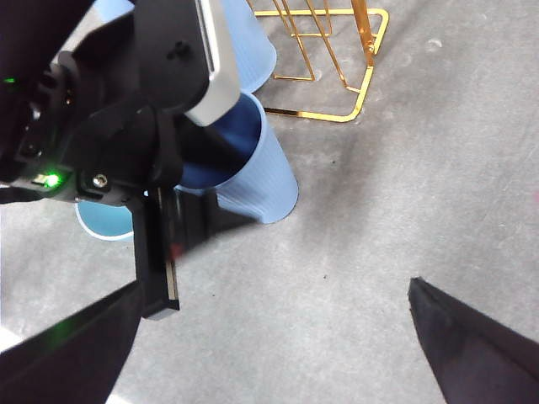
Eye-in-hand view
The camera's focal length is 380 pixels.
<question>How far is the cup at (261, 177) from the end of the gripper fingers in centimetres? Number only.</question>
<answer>14.8</answer>
